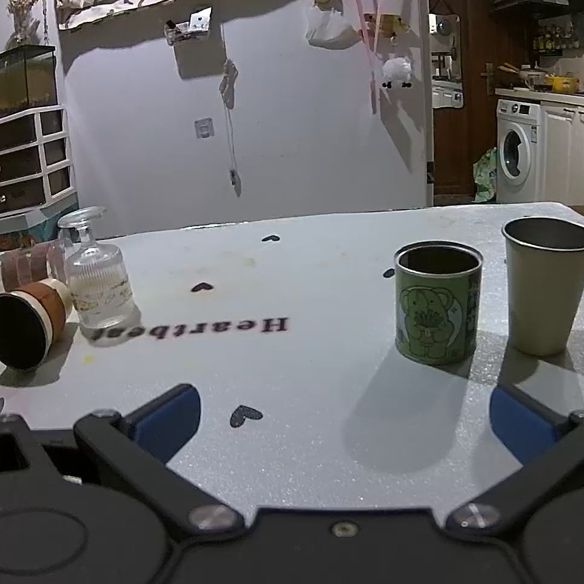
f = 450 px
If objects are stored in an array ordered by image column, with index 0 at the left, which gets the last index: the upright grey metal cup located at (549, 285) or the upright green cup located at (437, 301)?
The upright grey metal cup
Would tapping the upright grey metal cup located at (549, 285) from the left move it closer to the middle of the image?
No
